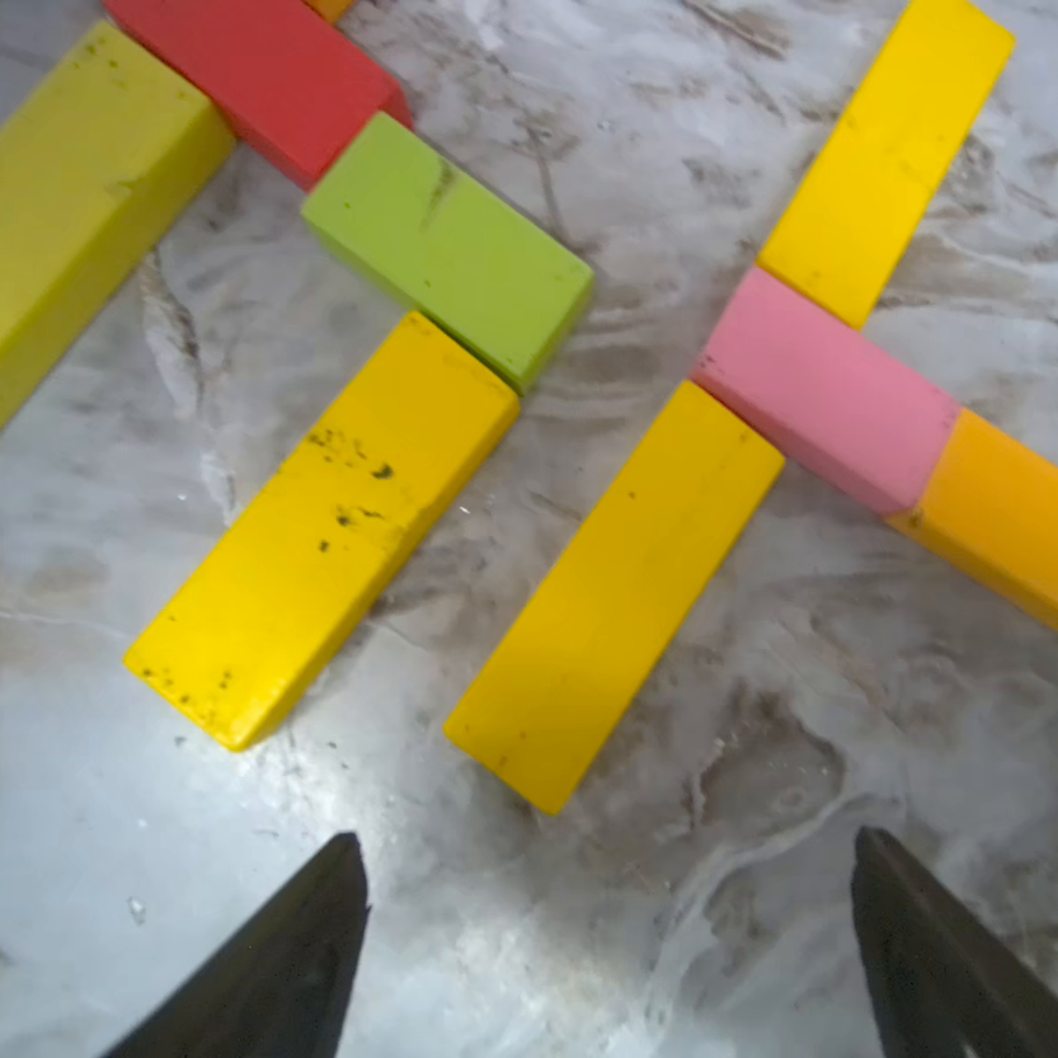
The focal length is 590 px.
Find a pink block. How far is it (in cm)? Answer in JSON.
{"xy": [851, 413], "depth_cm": 13.9}
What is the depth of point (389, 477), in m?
0.127
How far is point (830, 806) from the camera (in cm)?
14.4
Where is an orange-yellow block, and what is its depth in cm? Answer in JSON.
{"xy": [1004, 516], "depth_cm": 14.0}
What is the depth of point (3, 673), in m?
0.128
